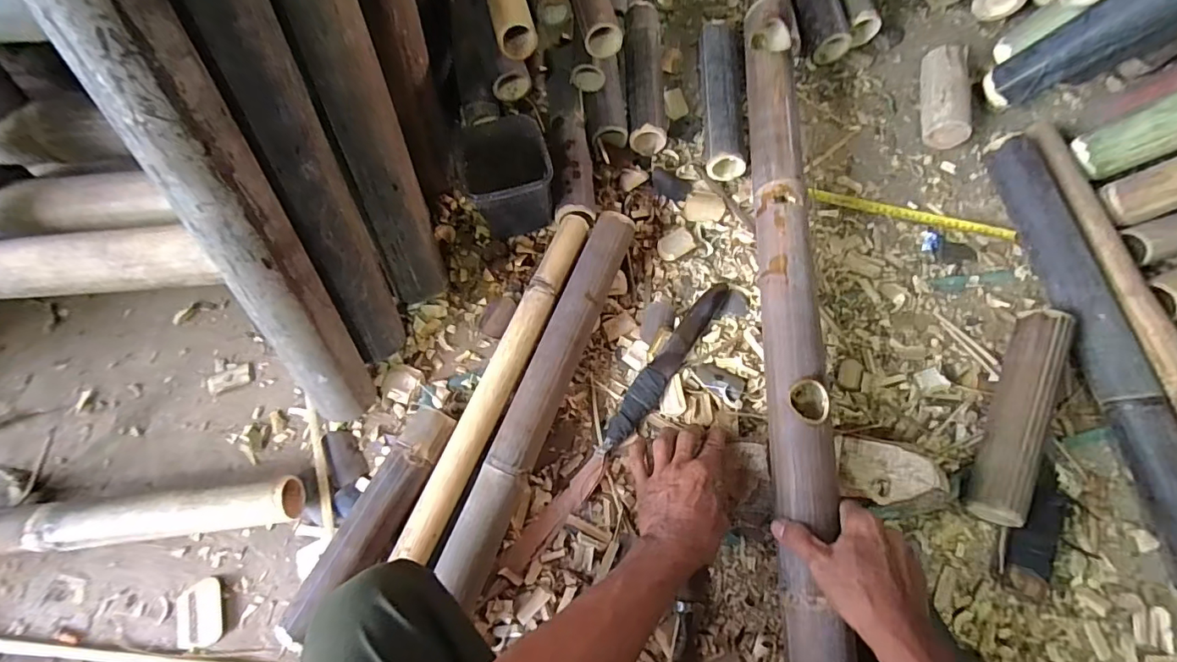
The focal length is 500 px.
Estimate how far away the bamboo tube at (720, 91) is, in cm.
76.3
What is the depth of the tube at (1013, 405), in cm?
59.2
